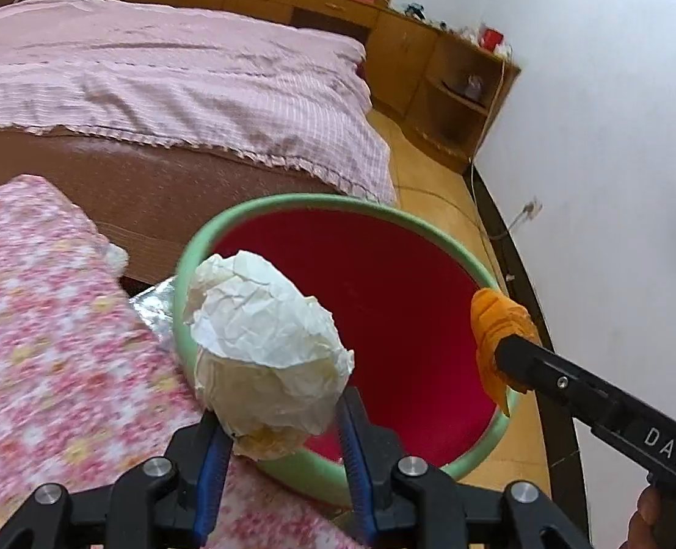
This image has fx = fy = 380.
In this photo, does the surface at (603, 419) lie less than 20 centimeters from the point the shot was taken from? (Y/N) Y
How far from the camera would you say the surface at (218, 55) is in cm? 84.8 centimeters
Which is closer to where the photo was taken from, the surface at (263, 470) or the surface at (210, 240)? the surface at (263, 470)
